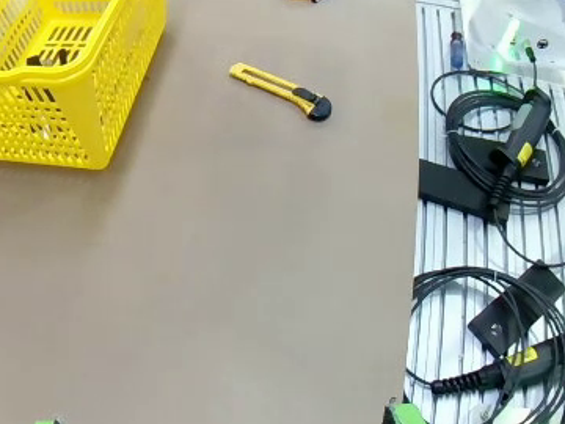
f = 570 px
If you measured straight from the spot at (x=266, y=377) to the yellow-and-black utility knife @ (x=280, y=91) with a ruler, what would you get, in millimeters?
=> approximately 355 millimeters
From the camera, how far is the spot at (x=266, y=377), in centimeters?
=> approximately 50.4 centimeters
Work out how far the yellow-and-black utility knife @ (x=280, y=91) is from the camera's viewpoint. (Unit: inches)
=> approximately 27.3 inches
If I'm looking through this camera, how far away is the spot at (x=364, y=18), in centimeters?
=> approximately 79.6 centimeters
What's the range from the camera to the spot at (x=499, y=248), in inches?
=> approximately 29.7 inches
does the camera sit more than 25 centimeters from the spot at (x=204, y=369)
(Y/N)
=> Y
